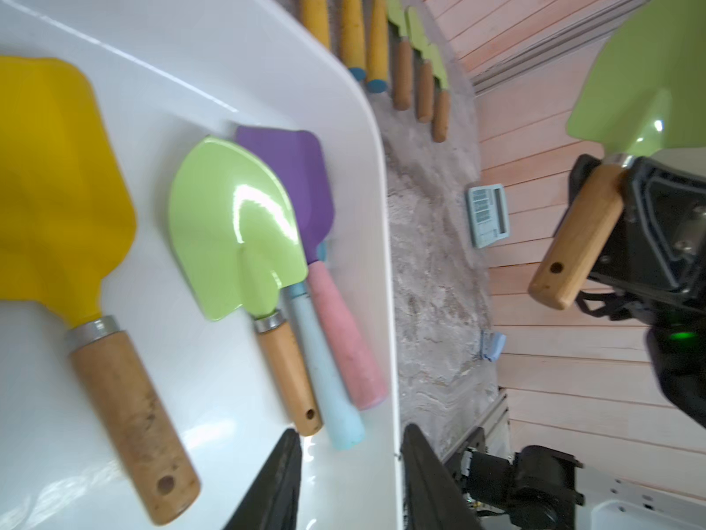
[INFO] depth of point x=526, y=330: 68.9cm
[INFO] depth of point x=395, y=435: 20.5cm
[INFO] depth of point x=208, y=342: 17.8cm
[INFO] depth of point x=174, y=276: 16.8cm
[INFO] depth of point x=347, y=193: 23.6cm
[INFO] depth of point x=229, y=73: 18.8cm
